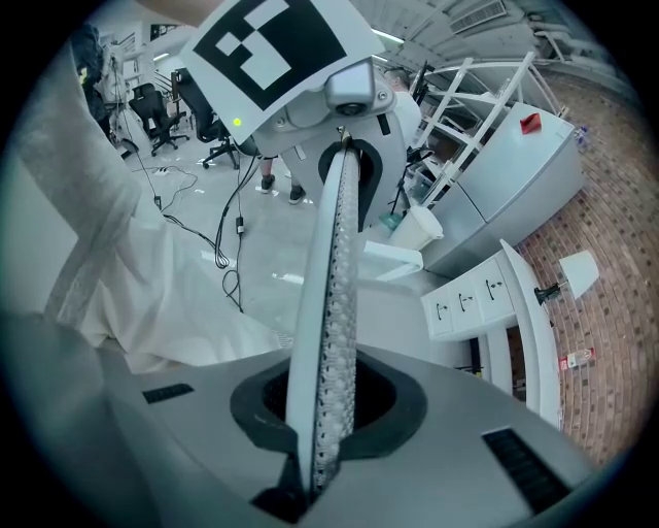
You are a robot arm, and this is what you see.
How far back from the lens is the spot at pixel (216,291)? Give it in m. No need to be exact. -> 0.78 meters from the camera.
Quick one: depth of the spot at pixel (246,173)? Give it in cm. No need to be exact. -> I'd estimate 126 centimeters.
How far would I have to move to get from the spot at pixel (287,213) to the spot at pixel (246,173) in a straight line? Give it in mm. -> 674 millimeters
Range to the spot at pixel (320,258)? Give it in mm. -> Around 76 millimeters.
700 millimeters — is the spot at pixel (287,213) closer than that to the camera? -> nope
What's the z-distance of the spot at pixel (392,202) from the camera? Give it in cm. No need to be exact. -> 152 centimeters.
